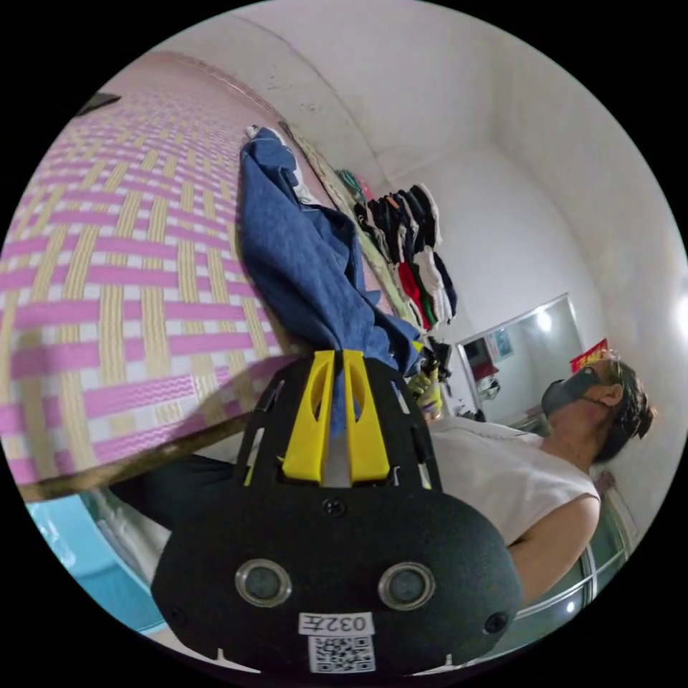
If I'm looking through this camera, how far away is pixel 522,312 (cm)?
162.5 cm
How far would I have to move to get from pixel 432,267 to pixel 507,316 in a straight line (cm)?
155.1 cm
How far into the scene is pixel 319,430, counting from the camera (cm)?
7.5 cm
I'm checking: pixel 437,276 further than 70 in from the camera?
no
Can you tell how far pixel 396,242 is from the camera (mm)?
1041 mm
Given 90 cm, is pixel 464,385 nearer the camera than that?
no
